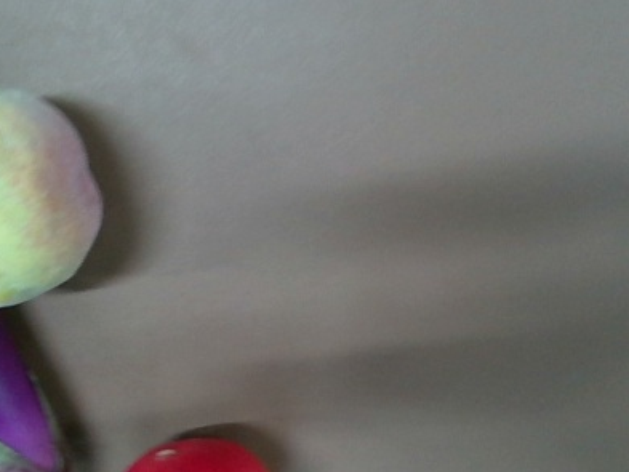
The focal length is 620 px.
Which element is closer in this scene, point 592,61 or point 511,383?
point 592,61

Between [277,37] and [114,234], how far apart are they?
4.18 inches

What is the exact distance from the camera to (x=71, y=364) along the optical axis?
27.7cm

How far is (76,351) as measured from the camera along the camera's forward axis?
276mm

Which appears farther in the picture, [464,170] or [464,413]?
[464,413]

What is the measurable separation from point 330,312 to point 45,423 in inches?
5.18

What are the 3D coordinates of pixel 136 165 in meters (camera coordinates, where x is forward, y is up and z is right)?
(0.257, 0.029, -0.074)

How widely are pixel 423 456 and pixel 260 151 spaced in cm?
15.3

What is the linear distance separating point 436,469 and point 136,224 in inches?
6.76

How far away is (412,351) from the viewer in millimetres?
265

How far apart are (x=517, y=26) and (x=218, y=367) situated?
0.606 ft

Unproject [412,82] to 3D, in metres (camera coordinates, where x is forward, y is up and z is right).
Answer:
(0.244, 0.059, 0.038)

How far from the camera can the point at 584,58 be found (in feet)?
0.781

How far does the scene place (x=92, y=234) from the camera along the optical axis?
22.9 centimetres

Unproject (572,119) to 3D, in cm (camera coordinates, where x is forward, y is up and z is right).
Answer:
(24.3, 4.5, 9.9)

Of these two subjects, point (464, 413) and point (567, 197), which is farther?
point (464, 413)

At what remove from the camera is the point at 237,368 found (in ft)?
0.894

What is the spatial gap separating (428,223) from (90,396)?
0.562 ft

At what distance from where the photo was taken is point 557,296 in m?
0.256

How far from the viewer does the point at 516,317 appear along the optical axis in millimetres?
259

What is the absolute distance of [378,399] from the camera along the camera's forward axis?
271mm
